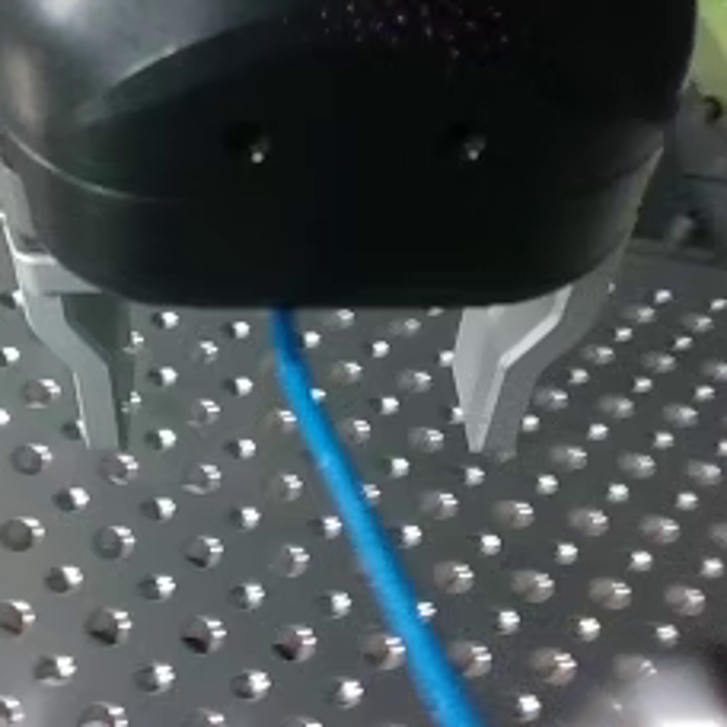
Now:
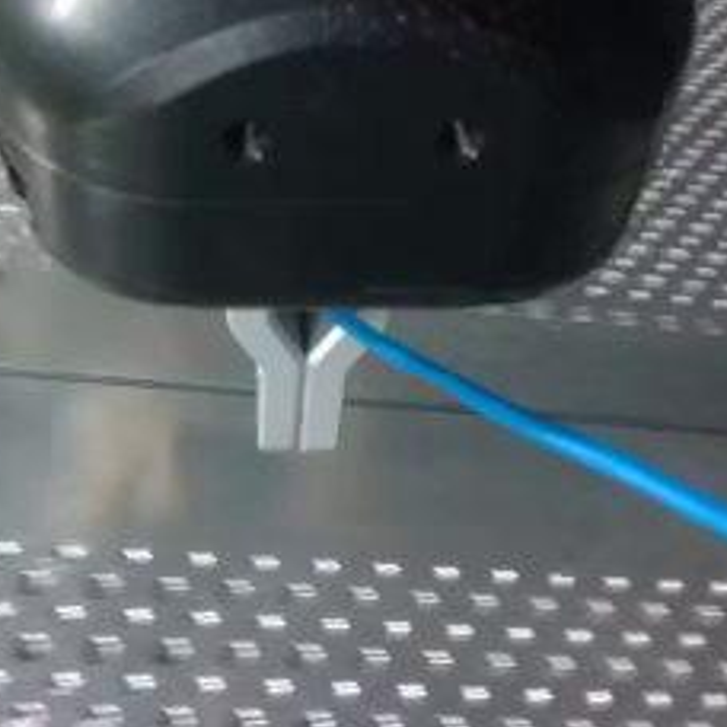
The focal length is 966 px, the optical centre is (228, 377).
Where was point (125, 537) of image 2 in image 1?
out of view
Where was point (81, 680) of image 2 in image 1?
out of view
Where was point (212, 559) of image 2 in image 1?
out of view
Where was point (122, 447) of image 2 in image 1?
out of view
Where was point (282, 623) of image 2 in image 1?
out of view
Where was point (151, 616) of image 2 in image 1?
out of view
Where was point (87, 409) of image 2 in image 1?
out of view
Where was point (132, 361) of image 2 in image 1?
out of view
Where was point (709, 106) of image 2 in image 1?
out of view
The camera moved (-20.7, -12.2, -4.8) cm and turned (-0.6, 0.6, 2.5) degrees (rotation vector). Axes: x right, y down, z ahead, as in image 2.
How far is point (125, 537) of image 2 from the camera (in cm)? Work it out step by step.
In image 1: out of view, so can't triangulate
Depth ≈ 30.0 cm
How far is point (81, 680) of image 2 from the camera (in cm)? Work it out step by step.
In image 1: out of view, so can't triangulate
Depth ≈ 27.0 cm
